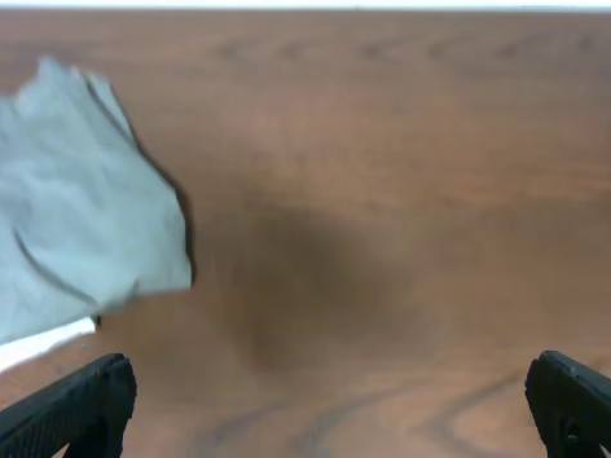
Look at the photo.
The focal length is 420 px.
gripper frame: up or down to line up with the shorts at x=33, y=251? down
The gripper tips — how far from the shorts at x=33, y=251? approx 32.8 cm
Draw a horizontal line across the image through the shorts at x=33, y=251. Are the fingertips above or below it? below
